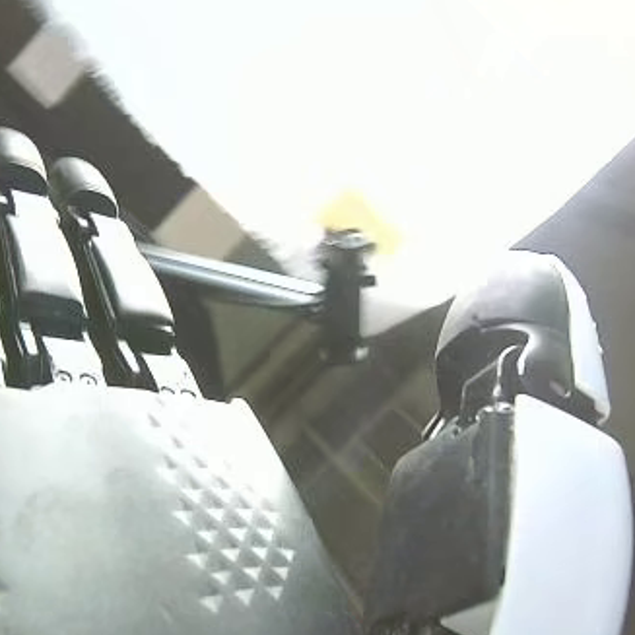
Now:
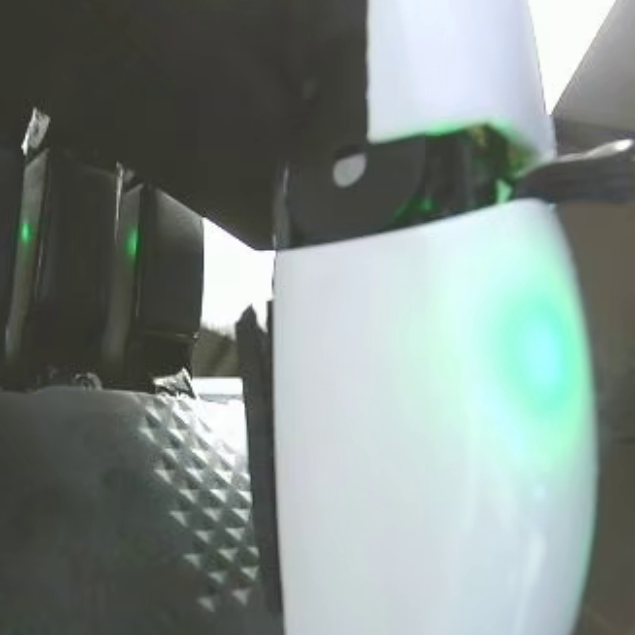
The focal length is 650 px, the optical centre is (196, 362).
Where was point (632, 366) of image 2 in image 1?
out of view
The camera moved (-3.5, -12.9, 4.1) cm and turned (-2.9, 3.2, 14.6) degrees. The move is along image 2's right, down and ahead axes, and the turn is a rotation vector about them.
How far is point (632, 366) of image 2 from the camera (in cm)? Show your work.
Match in image 1: out of view, so can't triangulate
Depth by eye ≈ 214.2 cm
